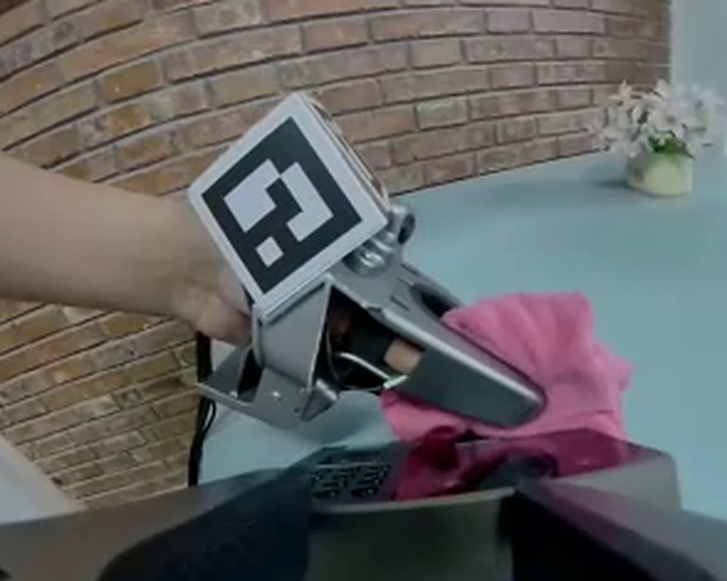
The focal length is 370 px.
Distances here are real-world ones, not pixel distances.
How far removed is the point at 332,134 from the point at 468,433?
0.513 feet

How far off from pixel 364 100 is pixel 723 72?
0.944m

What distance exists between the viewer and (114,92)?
52.5 centimetres

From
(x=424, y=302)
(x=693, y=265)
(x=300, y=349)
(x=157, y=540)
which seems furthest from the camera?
(x=693, y=265)

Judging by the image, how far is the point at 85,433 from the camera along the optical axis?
765 millimetres

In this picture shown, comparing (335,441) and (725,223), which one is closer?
(335,441)

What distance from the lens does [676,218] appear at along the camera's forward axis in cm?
42.8

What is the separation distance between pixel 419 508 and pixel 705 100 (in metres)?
0.693

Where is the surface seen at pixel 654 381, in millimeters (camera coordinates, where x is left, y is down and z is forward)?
(-220, 72, 228)

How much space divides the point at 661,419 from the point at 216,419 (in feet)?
1.145

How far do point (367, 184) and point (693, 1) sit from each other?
1.211 m

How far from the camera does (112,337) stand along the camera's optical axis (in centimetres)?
69.5

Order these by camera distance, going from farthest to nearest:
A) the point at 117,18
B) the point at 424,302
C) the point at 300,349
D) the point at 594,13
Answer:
the point at 594,13 > the point at 117,18 > the point at 424,302 > the point at 300,349

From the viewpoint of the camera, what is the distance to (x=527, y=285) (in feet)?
1.230

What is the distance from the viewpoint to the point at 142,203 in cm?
18.8

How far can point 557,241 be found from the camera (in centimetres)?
44.4

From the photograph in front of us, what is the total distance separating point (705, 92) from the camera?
0.391 m

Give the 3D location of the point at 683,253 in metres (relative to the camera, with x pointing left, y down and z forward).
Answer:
(-0.389, -0.046, 0.354)

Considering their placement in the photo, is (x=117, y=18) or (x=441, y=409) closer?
(x=441, y=409)

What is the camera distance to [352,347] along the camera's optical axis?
0.173 metres

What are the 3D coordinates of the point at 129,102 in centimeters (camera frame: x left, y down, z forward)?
(39.3, -30.4, 53.8)

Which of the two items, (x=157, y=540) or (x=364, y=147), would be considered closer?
(x=157, y=540)

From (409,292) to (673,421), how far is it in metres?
0.211
